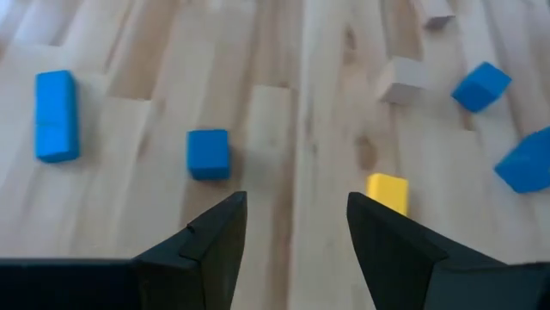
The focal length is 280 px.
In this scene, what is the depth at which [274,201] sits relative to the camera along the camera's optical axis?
22.8cm

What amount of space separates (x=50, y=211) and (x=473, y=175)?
1.173ft

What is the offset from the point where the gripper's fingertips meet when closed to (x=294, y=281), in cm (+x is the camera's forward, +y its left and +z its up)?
(9.9, -0.3, -7.4)

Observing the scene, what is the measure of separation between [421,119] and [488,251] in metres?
0.128

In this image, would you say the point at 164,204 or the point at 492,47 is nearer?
the point at 164,204

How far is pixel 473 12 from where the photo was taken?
0.334 meters

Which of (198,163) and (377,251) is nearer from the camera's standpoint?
(377,251)

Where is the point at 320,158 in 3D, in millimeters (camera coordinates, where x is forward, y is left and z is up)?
(245, -39, -1)

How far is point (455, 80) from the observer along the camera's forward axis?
29.4cm

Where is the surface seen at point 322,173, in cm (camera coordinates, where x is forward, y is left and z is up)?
(24.1, -4.0, -1.4)

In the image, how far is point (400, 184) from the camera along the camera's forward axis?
227 mm

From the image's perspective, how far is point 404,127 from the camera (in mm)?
266

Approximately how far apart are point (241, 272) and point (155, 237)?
70mm

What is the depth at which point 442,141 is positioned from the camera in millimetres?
265

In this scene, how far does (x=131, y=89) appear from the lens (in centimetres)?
24.9

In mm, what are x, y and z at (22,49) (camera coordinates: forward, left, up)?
(250, 230, 98)

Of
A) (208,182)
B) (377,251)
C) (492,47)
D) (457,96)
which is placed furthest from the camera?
(492,47)

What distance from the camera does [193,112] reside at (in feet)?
0.812

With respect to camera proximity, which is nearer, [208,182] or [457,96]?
[208,182]

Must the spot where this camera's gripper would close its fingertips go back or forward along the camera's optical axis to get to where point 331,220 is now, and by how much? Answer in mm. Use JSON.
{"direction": "forward", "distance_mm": 118}

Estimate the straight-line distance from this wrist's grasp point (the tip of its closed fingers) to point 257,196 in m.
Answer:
0.121

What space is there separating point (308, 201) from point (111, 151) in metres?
0.167

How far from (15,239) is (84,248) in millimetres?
47

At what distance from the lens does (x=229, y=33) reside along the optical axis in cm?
28.3

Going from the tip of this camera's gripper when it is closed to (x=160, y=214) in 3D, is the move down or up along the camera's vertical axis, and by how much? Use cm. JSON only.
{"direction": "down", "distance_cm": 2.5}

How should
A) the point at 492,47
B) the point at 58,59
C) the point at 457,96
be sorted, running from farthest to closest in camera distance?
the point at 492,47
the point at 457,96
the point at 58,59

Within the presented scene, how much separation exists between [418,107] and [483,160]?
78mm
